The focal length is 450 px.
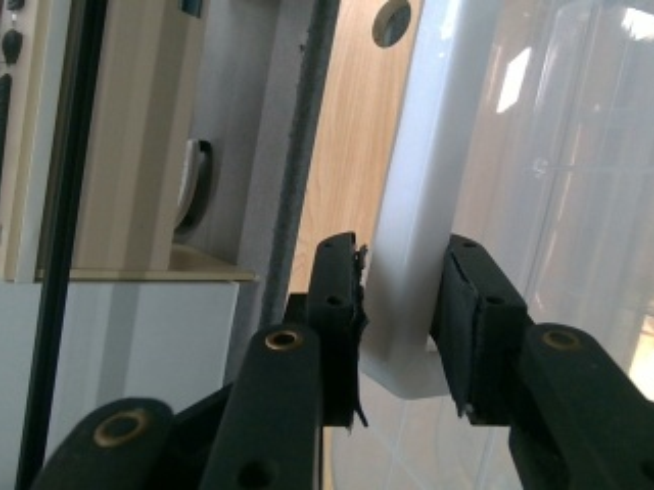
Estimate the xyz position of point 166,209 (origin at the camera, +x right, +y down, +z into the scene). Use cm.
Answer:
(-46.7, -10.5, 132.0)

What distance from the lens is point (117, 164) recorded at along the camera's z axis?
3.994 feet

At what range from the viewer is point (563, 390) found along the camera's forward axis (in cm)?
6.3

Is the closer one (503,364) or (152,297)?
(503,364)

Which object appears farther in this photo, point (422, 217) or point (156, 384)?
point (156, 384)

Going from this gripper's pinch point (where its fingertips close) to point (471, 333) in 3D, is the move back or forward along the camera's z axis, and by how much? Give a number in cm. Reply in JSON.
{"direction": "back", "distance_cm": 2.9}

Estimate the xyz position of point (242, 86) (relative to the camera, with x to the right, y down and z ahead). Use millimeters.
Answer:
(-356, -671, 1893)

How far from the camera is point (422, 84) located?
0.332 ft

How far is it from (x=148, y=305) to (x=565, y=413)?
1374 millimetres

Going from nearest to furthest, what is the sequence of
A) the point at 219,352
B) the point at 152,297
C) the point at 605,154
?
the point at 605,154, the point at 152,297, the point at 219,352

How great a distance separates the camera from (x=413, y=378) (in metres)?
0.111

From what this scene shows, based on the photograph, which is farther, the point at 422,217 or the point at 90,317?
the point at 90,317

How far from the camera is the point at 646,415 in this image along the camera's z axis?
58mm

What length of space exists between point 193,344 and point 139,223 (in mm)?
408

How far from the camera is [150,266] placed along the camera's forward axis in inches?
51.92

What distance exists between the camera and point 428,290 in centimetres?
10.7

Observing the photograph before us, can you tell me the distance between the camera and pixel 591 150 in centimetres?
25.3

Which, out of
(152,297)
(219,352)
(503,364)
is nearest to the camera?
(503,364)

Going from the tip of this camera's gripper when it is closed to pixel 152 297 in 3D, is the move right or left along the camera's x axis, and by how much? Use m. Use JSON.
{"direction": "left", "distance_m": 0.521}

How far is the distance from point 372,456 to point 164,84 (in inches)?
45.25

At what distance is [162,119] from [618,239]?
1.251 meters

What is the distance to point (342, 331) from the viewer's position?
85 mm

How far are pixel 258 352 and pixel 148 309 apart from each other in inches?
52.99

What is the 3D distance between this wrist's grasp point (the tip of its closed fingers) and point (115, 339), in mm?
1339

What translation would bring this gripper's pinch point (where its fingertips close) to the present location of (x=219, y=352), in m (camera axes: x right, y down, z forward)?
(-0.364, 0.343, 1.357)

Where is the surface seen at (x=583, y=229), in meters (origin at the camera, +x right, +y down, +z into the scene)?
(0.154, -0.009, 0.257)
